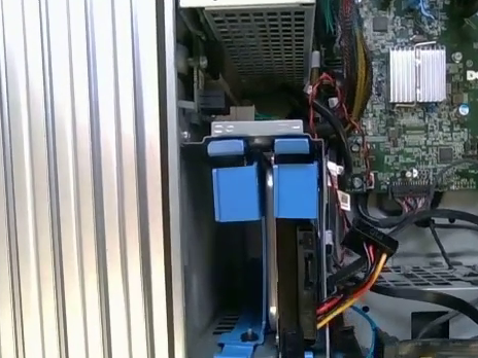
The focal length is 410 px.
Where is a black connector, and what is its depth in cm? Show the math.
Pixel: (364, 234)
Opposite edges: (349, 230), (391, 255)
Apparent size = √((391 − 349)² + (255 − 230)²) = 49 px
Actual size ≈ 2.3 cm
Distance from the camera = focal length × actual size / apparent size = 410 × 2.3 / 49 = 19.2 cm
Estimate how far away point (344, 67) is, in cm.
26.9
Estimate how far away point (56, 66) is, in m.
0.352
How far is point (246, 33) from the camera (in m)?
0.214
